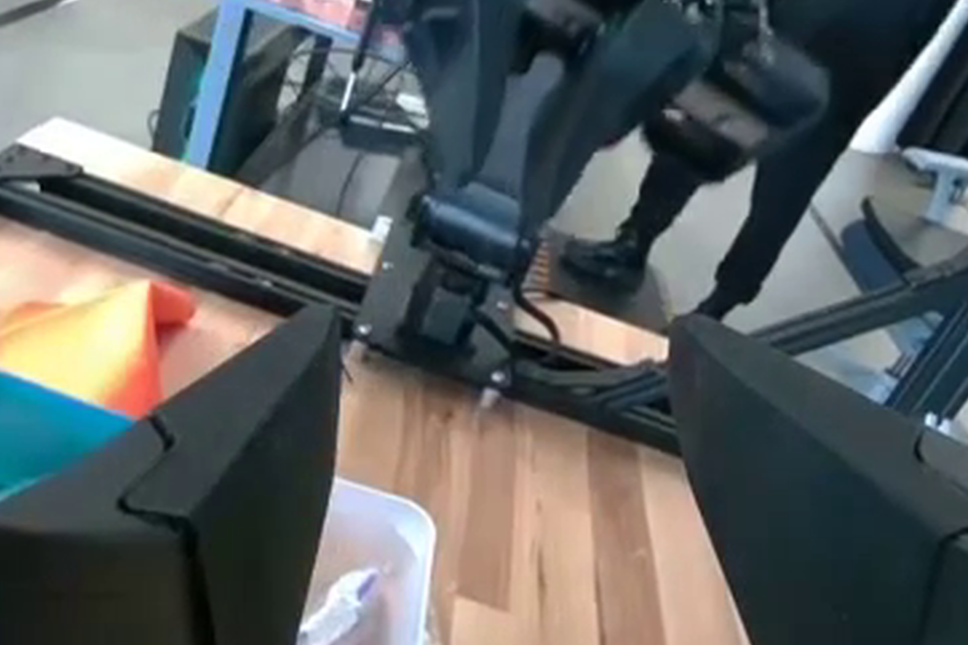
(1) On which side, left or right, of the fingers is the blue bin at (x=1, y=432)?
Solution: left
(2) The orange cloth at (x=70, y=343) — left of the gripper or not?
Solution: yep
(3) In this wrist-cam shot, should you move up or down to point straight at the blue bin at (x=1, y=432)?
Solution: down
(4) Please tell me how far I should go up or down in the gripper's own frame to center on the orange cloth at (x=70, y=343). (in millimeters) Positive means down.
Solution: 180
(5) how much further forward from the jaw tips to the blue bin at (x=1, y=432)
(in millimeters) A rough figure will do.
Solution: 279
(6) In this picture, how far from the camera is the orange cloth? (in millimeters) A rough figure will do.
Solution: 487
